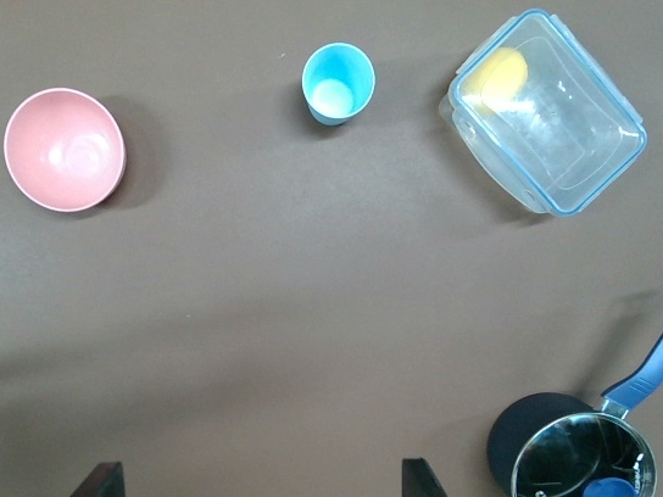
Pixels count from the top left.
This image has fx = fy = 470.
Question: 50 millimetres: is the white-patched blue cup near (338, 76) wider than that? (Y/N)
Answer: Y

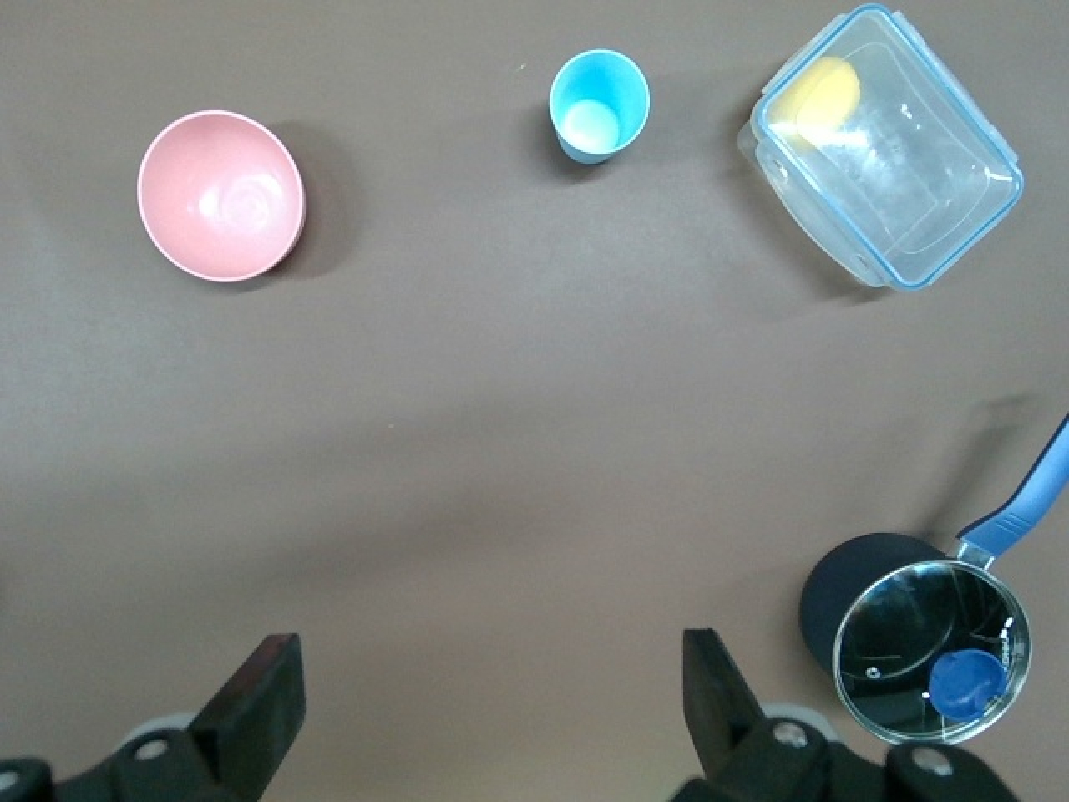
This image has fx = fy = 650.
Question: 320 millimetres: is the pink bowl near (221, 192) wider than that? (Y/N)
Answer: N

